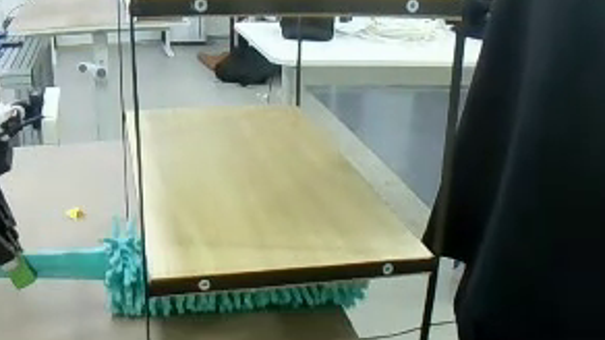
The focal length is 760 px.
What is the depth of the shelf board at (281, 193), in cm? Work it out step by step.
Physical size: about 18.6 cm
Edge pixels: (144, 203), (371, 188)
Apparent size = sqrt((371 - 144)^2 + (203 - 188)^2) = 227 px
Distance = focal length * physical size / apparent size = 760 * 18.6 / 227 = 62.3 cm
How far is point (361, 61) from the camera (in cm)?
181.9
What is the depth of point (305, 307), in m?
0.73
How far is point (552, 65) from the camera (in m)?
0.57
